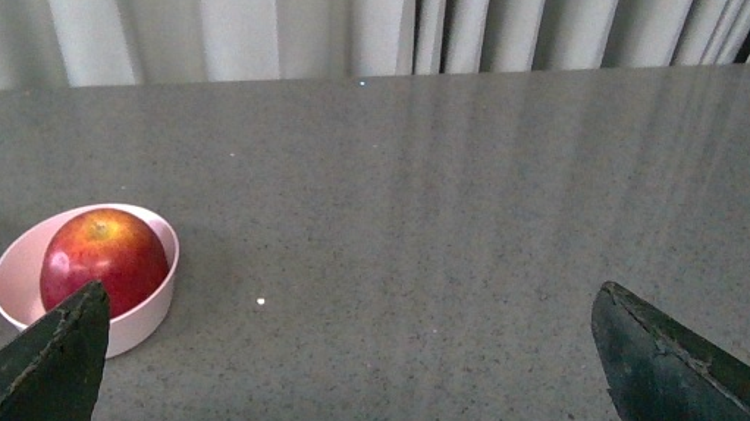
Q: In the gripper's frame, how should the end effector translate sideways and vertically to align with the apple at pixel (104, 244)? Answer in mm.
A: The gripper should go 130 millimeters left and 150 millimeters down.
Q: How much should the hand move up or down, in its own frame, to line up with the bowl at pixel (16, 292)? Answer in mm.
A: The gripper's vertical error to the bowl at pixel (16, 292), expressed in its own frame, is 192 millimeters down.
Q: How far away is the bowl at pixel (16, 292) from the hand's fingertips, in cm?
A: It's 34.7 centimeters.
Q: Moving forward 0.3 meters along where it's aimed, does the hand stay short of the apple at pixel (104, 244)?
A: No.
